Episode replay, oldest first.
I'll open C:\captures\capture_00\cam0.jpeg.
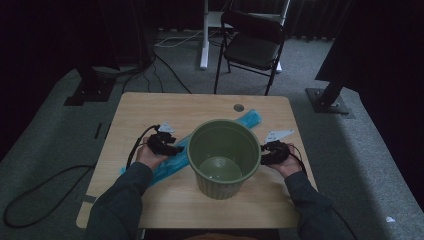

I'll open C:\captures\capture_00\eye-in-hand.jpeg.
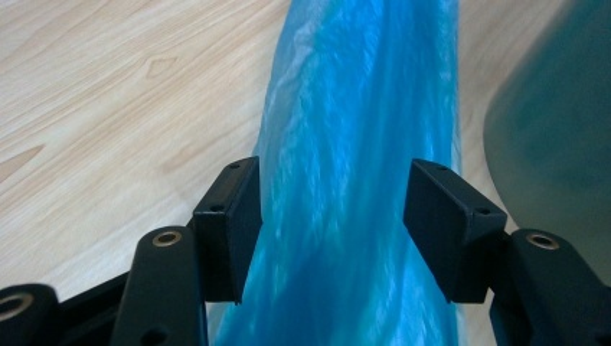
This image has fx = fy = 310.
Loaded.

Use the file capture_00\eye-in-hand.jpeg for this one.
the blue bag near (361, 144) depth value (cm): 17
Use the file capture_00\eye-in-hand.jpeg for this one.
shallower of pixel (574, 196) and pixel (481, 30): pixel (574, 196)
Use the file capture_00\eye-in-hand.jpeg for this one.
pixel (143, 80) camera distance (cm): 18
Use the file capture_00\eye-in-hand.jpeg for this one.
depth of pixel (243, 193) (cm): 8
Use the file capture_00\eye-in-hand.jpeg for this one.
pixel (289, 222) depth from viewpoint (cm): 15
